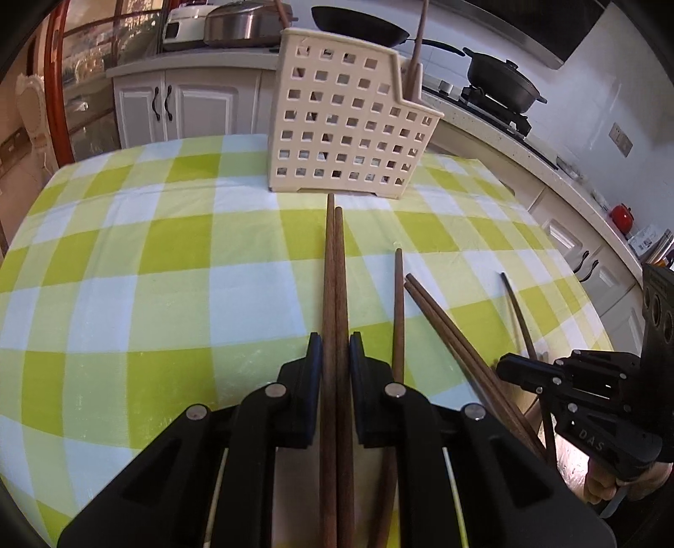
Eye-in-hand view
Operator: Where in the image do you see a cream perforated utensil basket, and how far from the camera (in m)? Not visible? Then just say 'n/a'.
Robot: [346, 127], 0.19 meters
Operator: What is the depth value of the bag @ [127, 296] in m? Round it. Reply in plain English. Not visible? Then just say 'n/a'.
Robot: n/a
